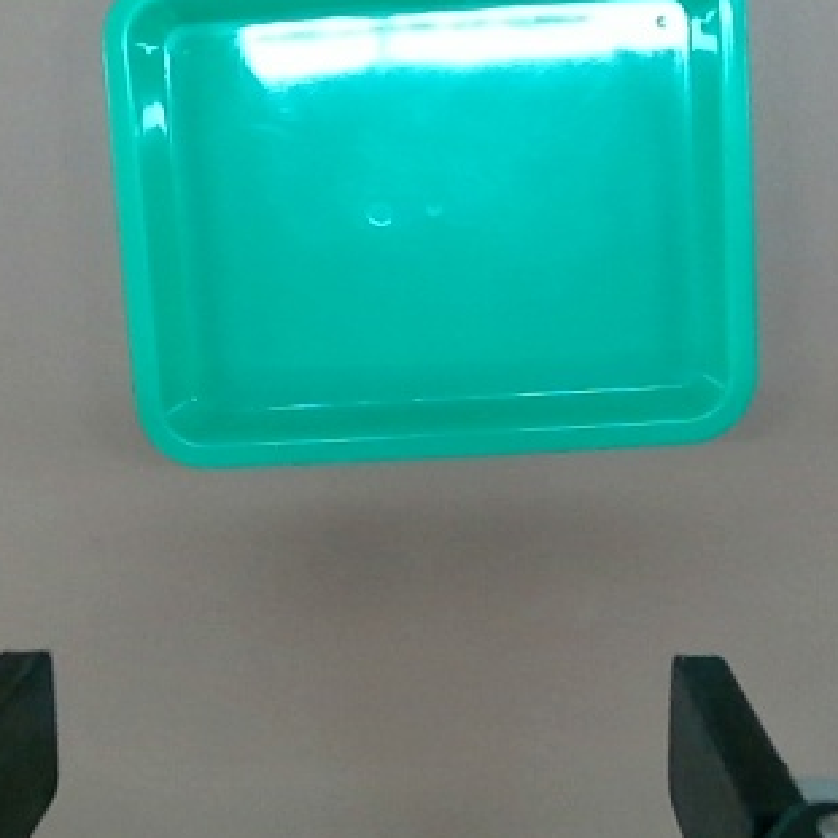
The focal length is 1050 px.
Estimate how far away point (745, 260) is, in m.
0.551
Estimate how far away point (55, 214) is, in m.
0.582
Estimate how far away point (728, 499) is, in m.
0.590
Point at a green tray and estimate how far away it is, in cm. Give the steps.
Position in the image: (437, 189)
Endpoints: (121, 222), (750, 185)
Size in the image = √((750 - 121)² + (222 - 185)²) = 630 px
Physical size ≈ 33.2 cm
Distance from the camera = focal length × physical size / size in the image = 1050 × 33.2 / 630 = 55.3 cm
